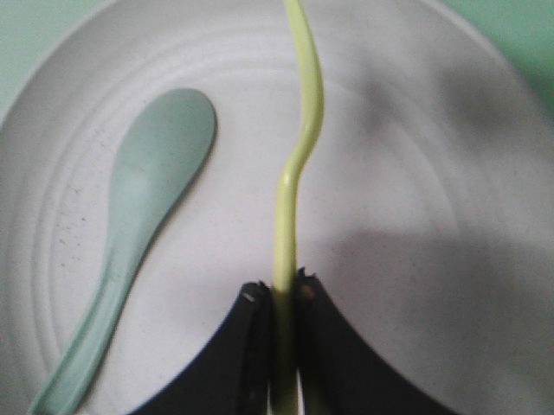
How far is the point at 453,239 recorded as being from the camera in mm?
156

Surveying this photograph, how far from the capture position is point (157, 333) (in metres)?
0.178

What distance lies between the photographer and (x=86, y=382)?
0.574 ft

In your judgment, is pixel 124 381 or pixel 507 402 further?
pixel 124 381

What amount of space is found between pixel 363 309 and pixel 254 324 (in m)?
0.083

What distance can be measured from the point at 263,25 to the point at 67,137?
0.095 metres

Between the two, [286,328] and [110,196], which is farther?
[110,196]

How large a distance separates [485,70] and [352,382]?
0.366 ft

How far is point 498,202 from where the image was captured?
14.4cm

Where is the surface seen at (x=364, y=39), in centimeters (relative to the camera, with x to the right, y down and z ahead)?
(3.3, -5.8, 15.7)

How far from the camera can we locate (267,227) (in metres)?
0.171

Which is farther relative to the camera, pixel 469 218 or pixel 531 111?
pixel 469 218

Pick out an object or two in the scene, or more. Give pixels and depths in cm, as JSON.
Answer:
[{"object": "fork", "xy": [299, 165], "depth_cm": 13.1}, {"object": "grey-green spoon", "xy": [139, 225], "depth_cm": 17.3}]

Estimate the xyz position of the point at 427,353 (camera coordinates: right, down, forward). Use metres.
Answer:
(0.055, 0.056, 0.154)

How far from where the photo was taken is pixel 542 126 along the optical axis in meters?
0.132

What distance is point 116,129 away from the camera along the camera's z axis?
0.184 metres

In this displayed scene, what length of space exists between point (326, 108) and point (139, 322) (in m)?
0.117

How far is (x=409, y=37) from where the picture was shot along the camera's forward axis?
14.8cm
